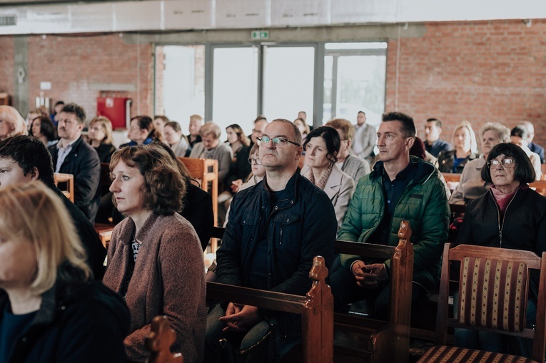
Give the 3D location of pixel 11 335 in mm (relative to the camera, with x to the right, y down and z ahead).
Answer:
(-601, 354, 1453)

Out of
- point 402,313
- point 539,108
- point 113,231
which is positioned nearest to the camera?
point 113,231

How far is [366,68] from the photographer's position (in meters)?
10.3

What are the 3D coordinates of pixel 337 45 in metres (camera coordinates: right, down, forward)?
(1.05, -2.23, 10.36)

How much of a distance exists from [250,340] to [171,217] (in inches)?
25.8

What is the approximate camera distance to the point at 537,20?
29.9 feet

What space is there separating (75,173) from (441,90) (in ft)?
21.1

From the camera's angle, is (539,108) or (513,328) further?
(539,108)

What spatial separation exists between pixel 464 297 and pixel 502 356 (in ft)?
0.96

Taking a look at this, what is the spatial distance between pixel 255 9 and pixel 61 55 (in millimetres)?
4688

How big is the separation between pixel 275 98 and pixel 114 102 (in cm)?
327

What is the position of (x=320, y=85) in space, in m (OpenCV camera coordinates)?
(0.80, -1.61, 10.60)

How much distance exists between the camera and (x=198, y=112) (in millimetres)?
11906

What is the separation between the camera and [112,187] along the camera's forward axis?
7.69ft

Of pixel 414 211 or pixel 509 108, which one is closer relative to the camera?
pixel 414 211

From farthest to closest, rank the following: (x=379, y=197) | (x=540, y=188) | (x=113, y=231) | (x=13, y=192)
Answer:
(x=540, y=188)
(x=379, y=197)
(x=113, y=231)
(x=13, y=192)

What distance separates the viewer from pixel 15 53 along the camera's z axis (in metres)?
13.3

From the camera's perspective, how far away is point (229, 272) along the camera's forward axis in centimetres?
289

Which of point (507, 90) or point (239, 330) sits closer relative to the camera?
point (239, 330)

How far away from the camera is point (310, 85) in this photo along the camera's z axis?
35.2 ft

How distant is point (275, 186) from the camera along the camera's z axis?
295 cm

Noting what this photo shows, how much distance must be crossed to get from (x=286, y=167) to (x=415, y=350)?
1.61 meters

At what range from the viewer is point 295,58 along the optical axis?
35.3 ft
